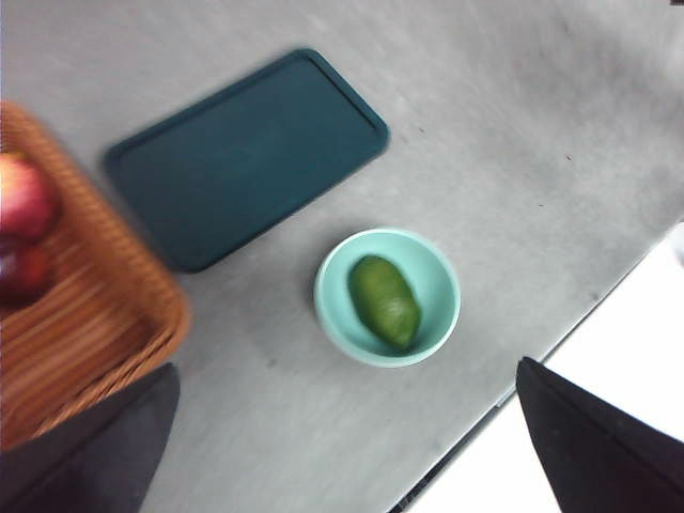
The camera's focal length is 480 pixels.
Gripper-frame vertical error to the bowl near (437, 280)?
Down: 9.9 centimetres.
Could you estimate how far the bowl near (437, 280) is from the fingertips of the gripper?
31.5 centimetres.
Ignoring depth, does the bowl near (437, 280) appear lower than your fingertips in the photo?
No.
